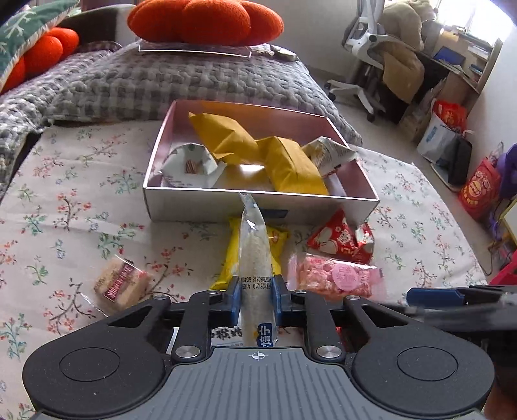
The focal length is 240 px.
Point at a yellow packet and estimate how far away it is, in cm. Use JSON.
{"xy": [291, 172], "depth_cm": 24.8}
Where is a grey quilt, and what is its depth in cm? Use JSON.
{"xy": [131, 85], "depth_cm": 30.0}
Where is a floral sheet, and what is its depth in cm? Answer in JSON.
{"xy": [72, 209], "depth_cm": 20.9}
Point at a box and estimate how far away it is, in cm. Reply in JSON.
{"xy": [218, 203], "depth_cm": 22.1}
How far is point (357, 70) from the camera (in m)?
1.647
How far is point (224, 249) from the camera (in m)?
0.229
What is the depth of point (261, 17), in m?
0.360
